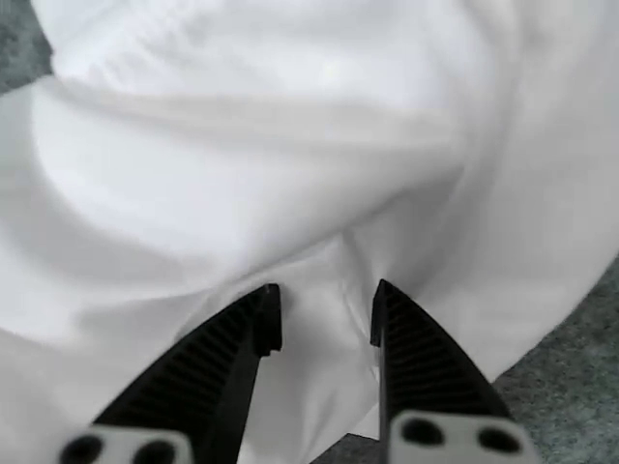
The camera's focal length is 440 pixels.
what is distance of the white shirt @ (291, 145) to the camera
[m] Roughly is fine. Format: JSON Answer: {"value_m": 0.13}
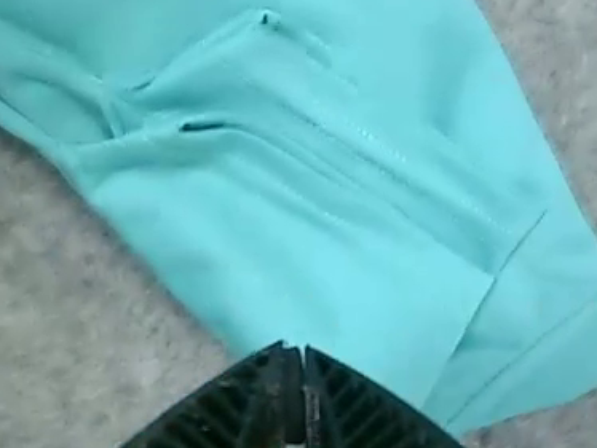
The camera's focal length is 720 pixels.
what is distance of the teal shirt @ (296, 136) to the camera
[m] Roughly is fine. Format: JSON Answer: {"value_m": 0.21}
